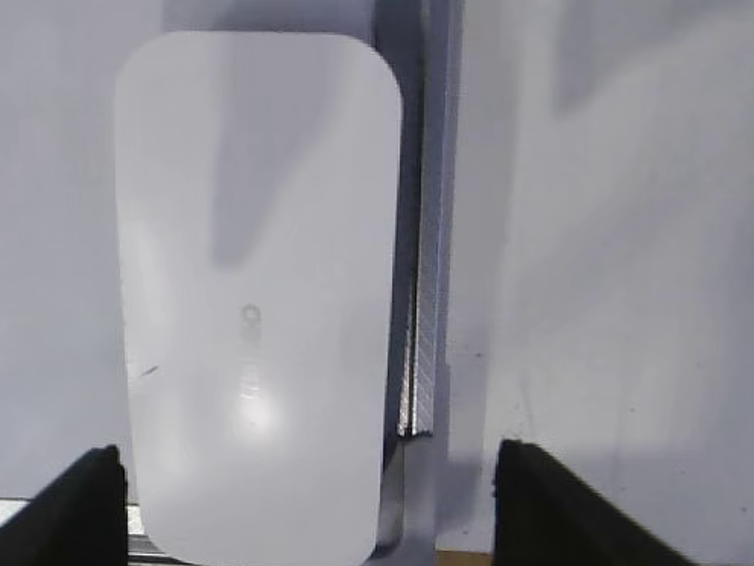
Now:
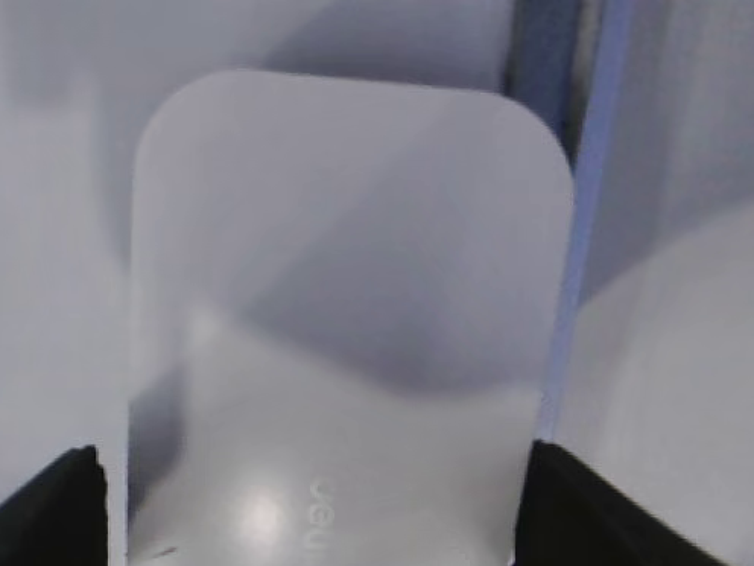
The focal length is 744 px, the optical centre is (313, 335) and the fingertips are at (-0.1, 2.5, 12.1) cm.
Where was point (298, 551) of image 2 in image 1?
[239, 356]
